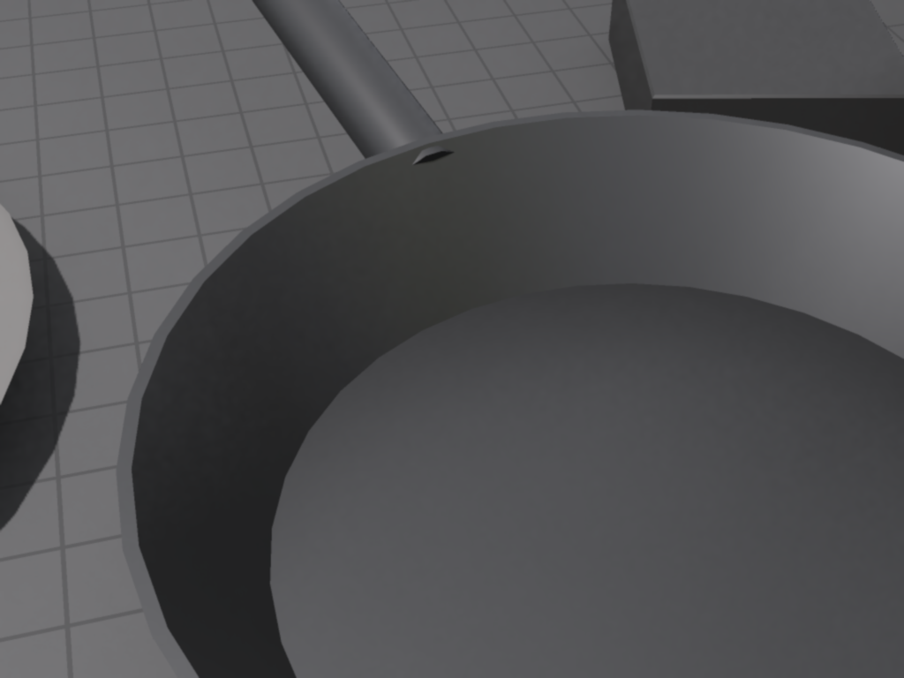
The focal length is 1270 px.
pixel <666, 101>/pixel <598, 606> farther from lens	pixel <666, 101>
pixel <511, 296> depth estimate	36.0 cm
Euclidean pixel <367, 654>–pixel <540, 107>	23.7 cm
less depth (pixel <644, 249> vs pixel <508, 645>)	pixel <508, 645>
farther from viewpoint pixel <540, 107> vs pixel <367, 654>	pixel <540, 107>
